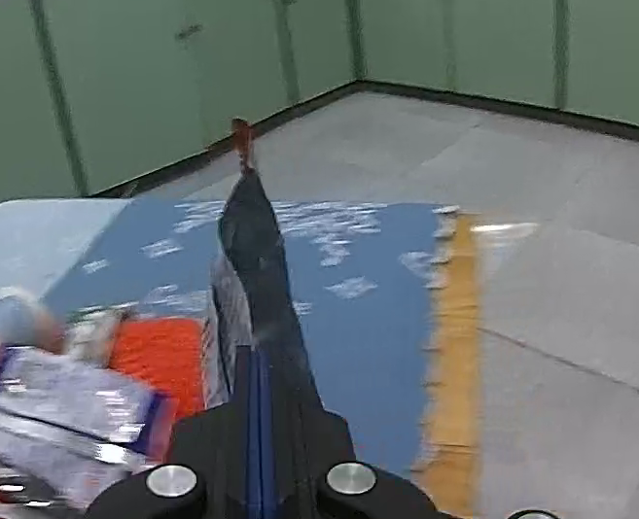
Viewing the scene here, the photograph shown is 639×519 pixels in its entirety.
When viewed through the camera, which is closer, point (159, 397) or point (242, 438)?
point (242, 438)

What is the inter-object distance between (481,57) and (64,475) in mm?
2160

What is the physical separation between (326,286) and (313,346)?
70 mm

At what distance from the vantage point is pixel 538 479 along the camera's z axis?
83.6 centimetres

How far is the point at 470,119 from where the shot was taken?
2167 mm

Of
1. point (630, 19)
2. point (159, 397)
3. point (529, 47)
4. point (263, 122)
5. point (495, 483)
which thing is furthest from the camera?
point (263, 122)

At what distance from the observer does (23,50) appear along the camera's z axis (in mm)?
1427

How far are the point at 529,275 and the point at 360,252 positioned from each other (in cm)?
91.3

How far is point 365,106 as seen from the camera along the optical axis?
241.4cm

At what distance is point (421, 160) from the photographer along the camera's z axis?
188.0 cm

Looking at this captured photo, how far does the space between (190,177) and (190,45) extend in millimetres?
441

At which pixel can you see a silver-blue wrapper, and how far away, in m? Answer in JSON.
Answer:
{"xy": [71, 411], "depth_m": 0.276}

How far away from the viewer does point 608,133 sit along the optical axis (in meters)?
1.91

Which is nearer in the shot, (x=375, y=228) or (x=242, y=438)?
(x=242, y=438)

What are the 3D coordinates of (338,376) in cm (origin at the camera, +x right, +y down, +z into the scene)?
(1.3, 7.5, 37.6)

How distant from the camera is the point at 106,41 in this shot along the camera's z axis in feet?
5.24

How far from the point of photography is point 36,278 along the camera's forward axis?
0.51m

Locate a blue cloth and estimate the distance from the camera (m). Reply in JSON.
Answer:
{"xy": [352, 264], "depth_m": 0.480}

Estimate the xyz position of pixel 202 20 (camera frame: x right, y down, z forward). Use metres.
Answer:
(-0.376, -0.786, 1.831)
